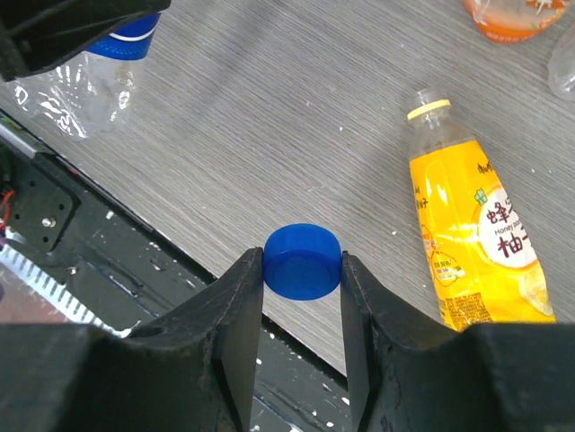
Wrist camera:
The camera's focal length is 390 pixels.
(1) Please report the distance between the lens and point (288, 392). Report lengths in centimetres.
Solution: ~35.3 centimeters
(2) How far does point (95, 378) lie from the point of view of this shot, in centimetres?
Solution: ~4.1 centimeters
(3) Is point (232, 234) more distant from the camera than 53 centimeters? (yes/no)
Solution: no
